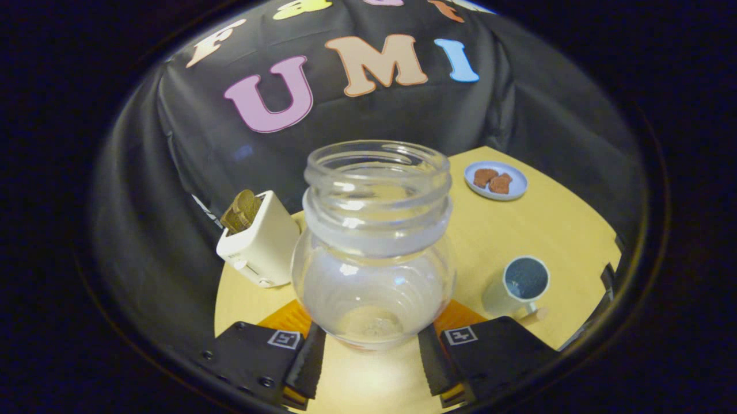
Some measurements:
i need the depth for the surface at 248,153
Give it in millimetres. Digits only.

524

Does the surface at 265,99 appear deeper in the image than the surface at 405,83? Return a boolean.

False

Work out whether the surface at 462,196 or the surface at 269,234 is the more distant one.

surface at 462,196

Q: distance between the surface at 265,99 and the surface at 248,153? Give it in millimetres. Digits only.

225

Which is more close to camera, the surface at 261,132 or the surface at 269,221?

surface at 269,221

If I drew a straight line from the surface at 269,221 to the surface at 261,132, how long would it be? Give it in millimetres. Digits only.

414

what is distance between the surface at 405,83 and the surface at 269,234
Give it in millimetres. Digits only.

698

